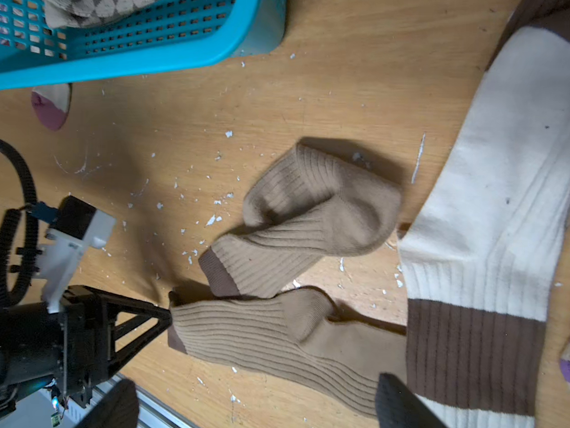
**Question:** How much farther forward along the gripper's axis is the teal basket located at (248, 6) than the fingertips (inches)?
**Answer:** 4.7 inches

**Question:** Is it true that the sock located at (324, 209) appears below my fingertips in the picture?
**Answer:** no

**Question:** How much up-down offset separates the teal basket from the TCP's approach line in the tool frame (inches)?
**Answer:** up: 4.3 inches

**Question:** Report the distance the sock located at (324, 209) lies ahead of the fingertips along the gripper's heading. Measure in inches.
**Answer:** 5.8 inches

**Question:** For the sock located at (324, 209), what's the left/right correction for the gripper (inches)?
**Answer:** right: 2.3 inches

